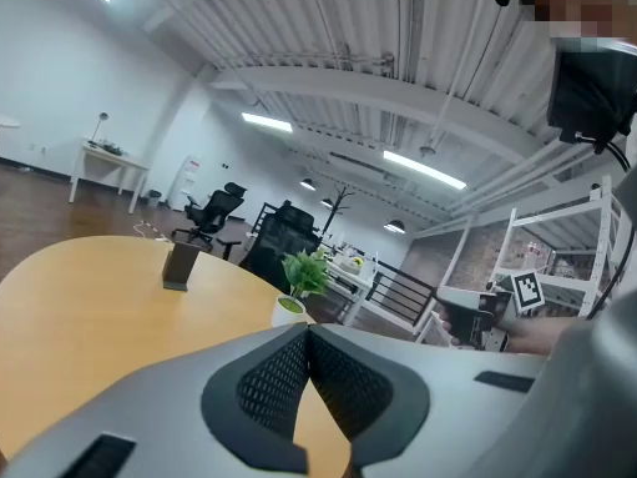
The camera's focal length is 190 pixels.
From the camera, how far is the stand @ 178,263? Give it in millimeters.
525 millimeters
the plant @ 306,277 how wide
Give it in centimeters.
13.4 centimeters
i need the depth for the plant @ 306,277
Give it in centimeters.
58.7 centimeters
